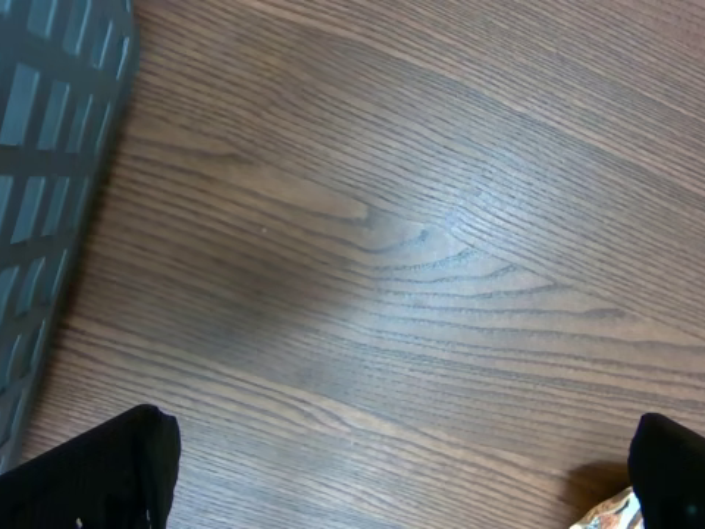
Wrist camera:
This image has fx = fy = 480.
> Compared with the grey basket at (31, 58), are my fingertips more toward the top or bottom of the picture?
The fingertips are closer to the bottom edge than the grey basket at (31, 58).
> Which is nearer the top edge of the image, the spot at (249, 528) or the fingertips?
The fingertips are closer to the top edge than the spot at (249, 528).
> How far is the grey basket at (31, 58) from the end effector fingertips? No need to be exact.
16 centimeters in a straight line.
